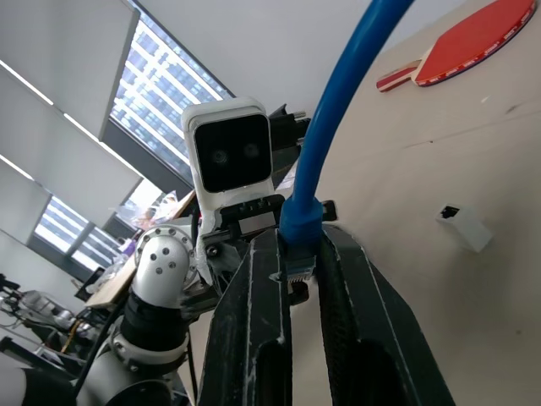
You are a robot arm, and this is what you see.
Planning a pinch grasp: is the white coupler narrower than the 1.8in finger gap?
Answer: Yep
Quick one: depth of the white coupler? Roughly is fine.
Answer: 9in
